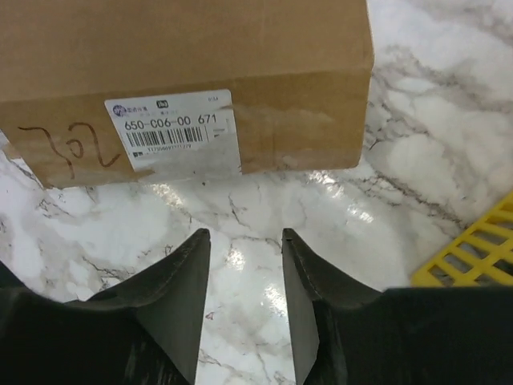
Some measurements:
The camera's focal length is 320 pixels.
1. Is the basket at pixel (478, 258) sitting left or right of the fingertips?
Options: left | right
right
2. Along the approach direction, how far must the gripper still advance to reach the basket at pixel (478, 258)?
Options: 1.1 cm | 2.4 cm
2.4 cm
